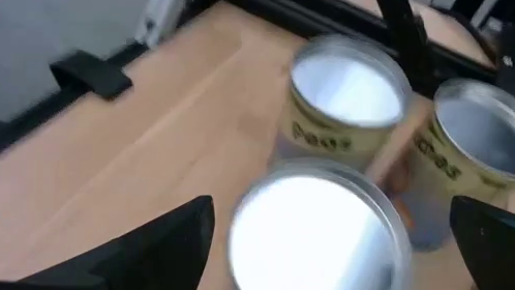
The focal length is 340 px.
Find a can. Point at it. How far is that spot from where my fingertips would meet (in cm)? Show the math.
Where the fingertips would meet: pixel (338, 207), depth ≈ 10.9 cm
Can: pixel (321, 248), depth ≈ 11.6 cm
Forward = object depth - fingertip depth = 11.6 - 10.9 = 0.7 cm
Right of the fingertips ≈ -0.5 cm
Down from the fingertips ≈ 1.5 cm
Straight-line distance = √(forward² + right² + down²) = √(0.7² + (-0.5)² + 1.5²) = 1.7 cm
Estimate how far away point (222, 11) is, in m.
0.35
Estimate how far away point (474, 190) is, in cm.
17.3
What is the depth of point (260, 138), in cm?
26.1
